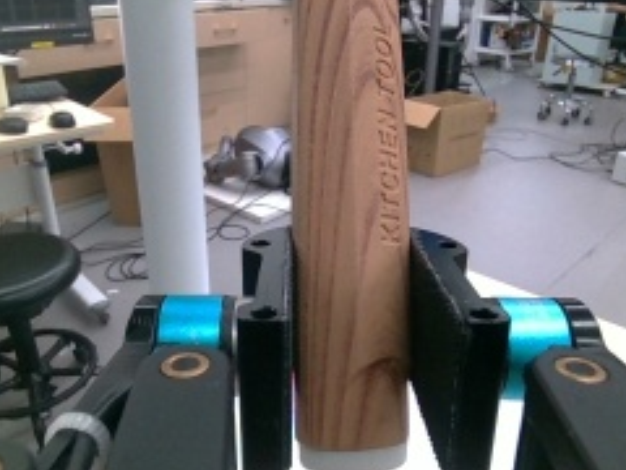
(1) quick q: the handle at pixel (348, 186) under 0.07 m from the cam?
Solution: No.
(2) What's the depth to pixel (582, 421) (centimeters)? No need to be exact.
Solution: Approximately 6 cm.
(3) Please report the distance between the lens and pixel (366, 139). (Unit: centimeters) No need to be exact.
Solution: Approximately 10 cm.
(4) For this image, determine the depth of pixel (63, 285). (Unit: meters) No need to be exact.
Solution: Approximately 1.23 m.
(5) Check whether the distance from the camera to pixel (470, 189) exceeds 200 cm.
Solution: Yes.
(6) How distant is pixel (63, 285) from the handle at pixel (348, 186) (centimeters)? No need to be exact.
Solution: Approximately 127 cm.
